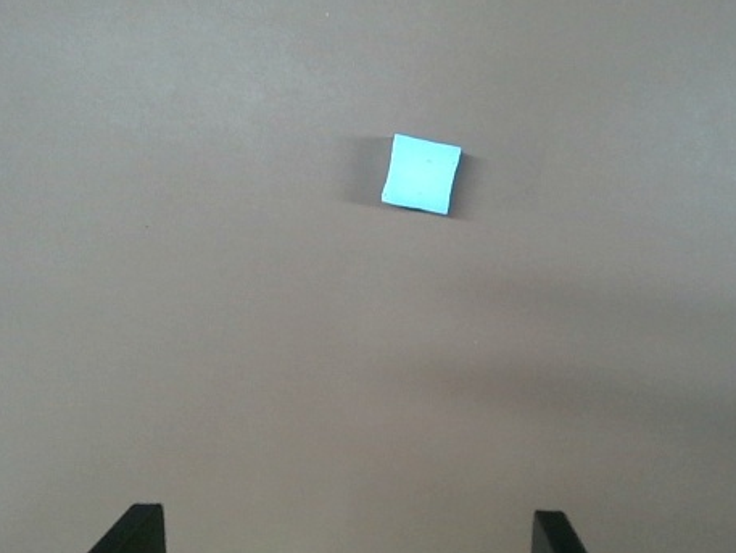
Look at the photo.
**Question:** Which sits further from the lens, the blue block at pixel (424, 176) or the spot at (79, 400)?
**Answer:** That's the spot at (79, 400).

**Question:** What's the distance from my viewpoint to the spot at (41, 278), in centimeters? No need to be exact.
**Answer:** Approximately 66 centimeters.

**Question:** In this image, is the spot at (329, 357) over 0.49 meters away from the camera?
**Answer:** Yes

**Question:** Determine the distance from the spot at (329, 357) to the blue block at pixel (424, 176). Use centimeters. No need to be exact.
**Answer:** roughly 22 centimeters

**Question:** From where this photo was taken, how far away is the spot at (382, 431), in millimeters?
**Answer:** I'd estimate 663 millimeters.

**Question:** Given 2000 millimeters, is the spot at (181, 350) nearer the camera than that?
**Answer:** Yes

